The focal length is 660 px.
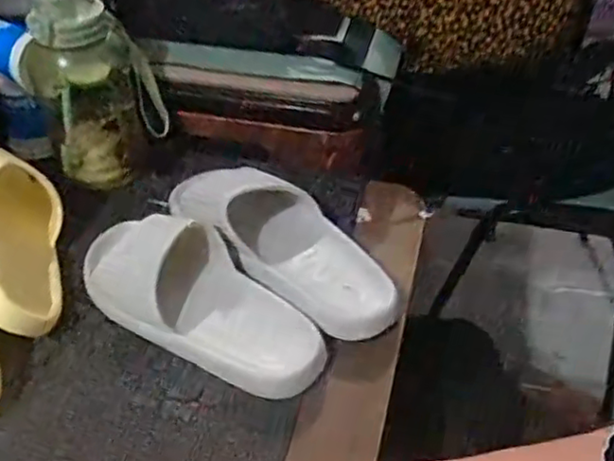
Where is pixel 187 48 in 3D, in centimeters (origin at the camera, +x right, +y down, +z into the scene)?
(-13.8, -20.9, 75.7)

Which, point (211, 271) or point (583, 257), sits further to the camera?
point (583, 257)

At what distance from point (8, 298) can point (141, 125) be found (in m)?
0.28

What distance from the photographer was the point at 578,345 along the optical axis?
146.3cm

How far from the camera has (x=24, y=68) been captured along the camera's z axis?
66.1cm

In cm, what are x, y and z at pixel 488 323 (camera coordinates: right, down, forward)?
(40.4, 20.7, 146.8)

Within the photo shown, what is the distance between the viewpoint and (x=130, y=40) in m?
0.72

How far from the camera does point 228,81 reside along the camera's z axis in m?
0.74

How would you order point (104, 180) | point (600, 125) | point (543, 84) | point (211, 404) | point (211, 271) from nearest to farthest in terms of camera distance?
point (211, 404), point (211, 271), point (104, 180), point (543, 84), point (600, 125)

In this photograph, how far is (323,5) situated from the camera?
32.47 inches

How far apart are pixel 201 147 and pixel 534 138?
0.45 m

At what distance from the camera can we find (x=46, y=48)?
2.128 ft

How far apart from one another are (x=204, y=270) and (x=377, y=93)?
286 mm

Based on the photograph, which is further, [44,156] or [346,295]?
[44,156]

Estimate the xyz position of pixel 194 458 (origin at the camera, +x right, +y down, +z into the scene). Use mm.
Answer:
(-90, 182, 517)

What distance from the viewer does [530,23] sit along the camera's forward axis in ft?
2.39

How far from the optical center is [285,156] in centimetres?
79.2

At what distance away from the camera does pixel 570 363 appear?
145.8 centimetres

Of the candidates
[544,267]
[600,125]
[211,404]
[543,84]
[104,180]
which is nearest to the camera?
[211,404]

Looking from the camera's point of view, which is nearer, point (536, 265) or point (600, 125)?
point (600, 125)

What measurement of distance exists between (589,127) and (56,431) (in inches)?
30.62

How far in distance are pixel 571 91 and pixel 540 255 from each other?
67.3 centimetres

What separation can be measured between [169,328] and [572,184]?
2.252ft
